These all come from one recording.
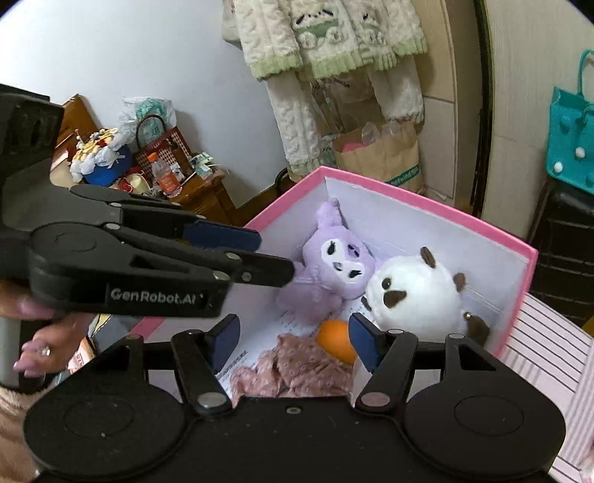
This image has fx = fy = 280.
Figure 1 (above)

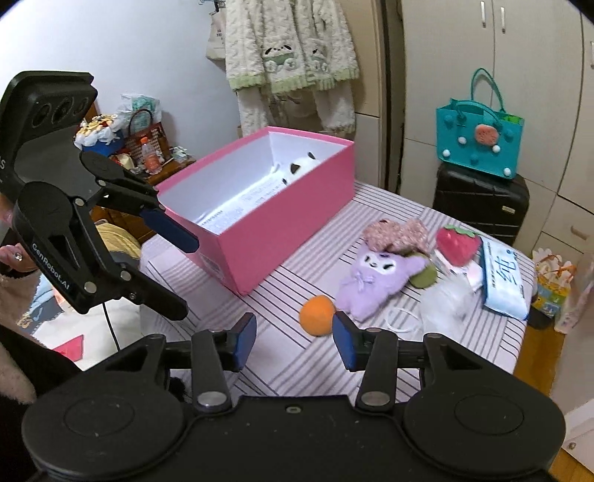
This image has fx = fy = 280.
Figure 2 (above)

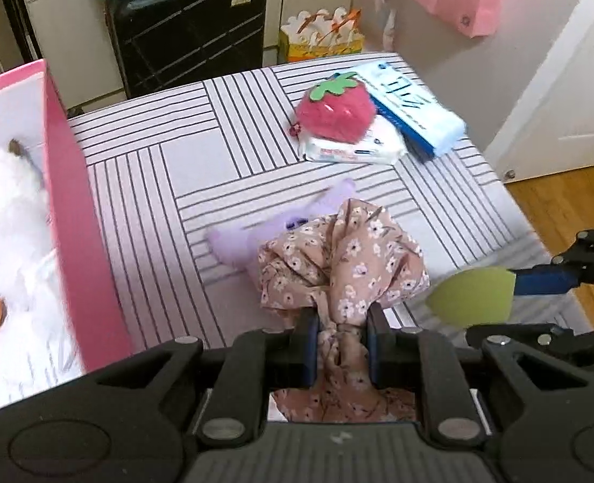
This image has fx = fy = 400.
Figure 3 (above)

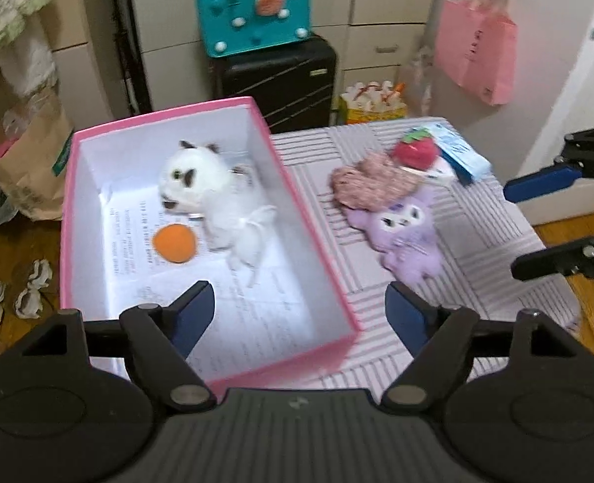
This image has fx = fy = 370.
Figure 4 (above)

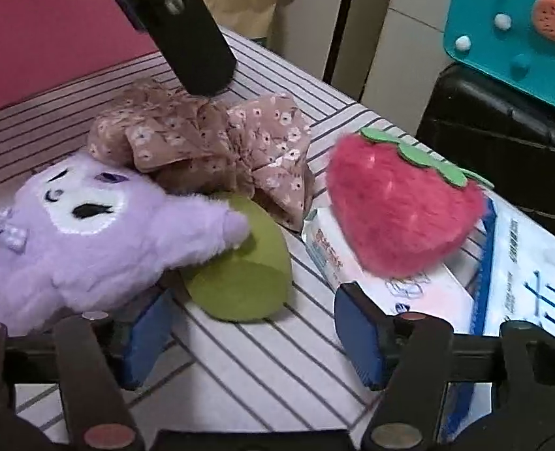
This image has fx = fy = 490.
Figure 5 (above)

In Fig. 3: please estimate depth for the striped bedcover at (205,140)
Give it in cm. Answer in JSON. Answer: {"answer_cm": 32.1}
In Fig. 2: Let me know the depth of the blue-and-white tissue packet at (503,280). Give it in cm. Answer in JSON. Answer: {"answer_cm": 27.8}
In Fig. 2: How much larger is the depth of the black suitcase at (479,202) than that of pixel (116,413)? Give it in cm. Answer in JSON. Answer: {"answer_cm": 68.9}
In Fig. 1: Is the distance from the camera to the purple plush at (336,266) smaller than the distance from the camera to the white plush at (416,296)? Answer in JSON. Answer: {"answer": false}
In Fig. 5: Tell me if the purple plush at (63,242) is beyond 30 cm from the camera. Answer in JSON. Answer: {"answer": false}
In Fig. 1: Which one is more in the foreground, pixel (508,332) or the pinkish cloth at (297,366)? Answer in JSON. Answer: {"answer": "pixel (508,332)"}
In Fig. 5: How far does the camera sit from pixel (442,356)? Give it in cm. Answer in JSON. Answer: {"answer_cm": 9.3}
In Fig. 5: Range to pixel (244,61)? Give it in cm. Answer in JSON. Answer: {"answer_cm": 31.7}
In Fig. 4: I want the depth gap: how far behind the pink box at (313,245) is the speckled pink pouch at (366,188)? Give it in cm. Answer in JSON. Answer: {"answer_cm": 10.8}
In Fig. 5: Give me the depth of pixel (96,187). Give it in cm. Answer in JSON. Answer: {"answer_cm": 15.3}
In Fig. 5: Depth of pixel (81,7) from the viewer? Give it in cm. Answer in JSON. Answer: {"answer_cm": 23.7}
